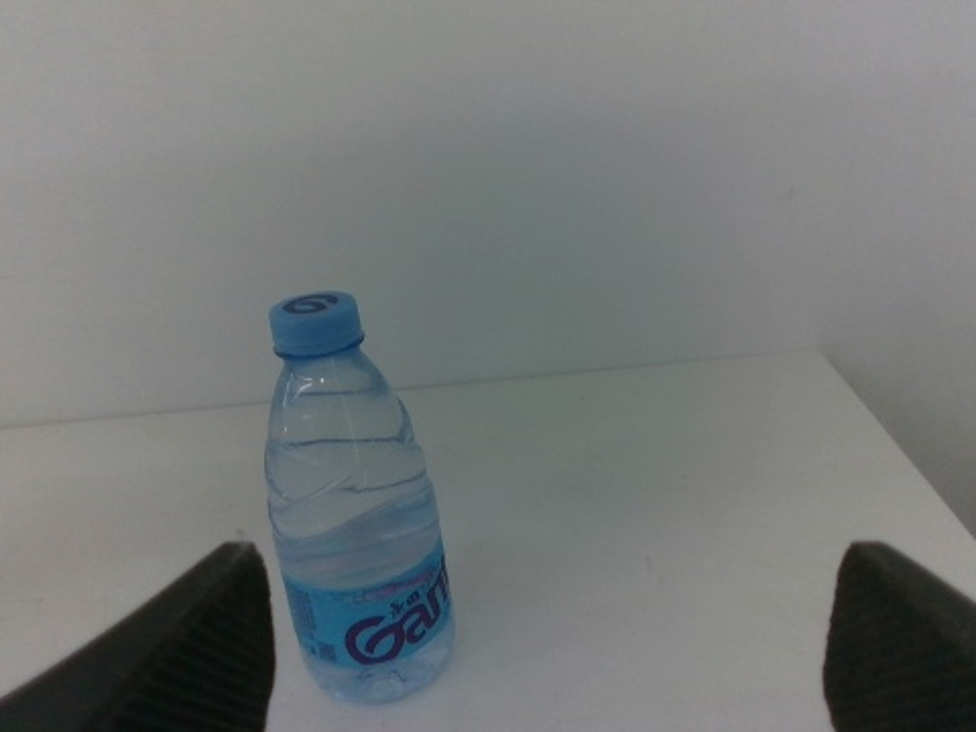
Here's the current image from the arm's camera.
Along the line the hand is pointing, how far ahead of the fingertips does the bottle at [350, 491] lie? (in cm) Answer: Still 20.5 centimeters.
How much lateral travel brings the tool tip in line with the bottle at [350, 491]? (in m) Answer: Probably 0.062 meters to the left.
